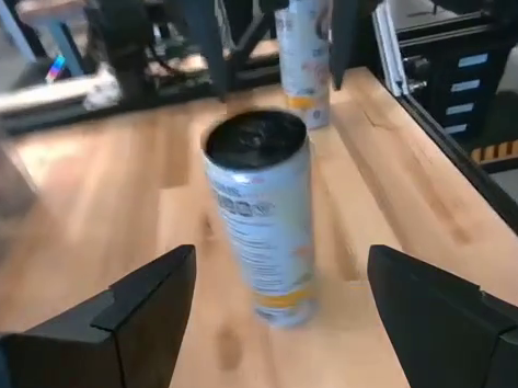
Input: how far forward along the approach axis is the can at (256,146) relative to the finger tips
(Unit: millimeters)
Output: Counting only the direction the gripper points, the can at (256,146) is ahead of the jaw tips by 74 mm.
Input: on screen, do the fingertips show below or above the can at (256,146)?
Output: The fingertips appear below the can at (256,146) in the camera image.
